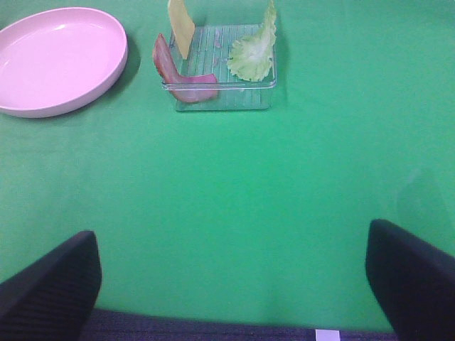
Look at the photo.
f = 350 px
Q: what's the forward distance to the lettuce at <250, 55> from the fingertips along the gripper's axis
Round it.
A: Around 41 cm
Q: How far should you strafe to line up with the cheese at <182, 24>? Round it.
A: Left 5 cm
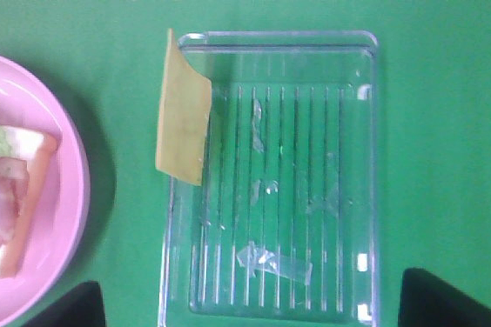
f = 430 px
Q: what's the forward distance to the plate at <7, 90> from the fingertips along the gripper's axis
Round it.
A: Around 25 cm
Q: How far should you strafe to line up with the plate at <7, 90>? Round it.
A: Left 18 cm
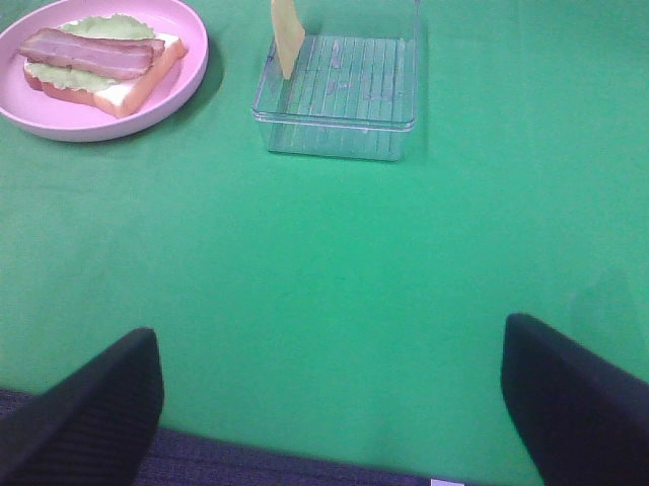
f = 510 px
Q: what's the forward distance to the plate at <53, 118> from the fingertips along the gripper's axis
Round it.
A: Around 37 cm
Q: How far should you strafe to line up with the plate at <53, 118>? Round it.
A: Left 24 cm
